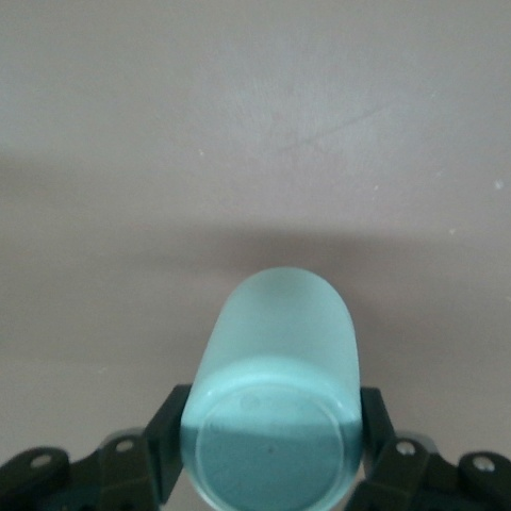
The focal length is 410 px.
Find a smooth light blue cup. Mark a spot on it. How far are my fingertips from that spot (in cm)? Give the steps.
Where the fingertips would meet: pixel (280, 407), depth ≈ 16.4 cm
Smooth light blue cup: pixel (273, 415), depth ≈ 11.7 cm
Forward = object depth − fingertip depth = 11.7 − 16.4 = -4.7 cm
Right of the fingertips ≈ 0.1 cm
Down from the fingertips ≈ -1.5 cm
Total distance = √(forward² + right² + down²) = √((-4.7)² + 0.1² + (-1.5)²) = 4.9 cm
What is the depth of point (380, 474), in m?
0.101
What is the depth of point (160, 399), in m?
0.310
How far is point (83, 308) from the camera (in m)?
0.298
